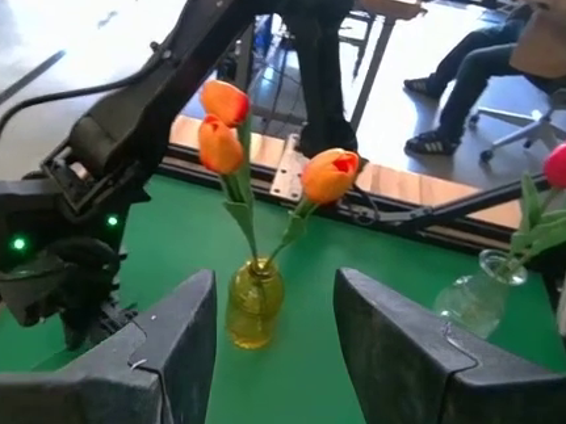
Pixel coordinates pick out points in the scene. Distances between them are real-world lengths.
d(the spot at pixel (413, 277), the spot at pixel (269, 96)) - 6.5 feet
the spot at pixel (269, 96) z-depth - 8.1 feet
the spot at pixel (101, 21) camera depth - 10.2 feet
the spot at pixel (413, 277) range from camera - 2.1 feet
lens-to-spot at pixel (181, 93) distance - 1.1 feet
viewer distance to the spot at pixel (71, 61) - 8.6 feet
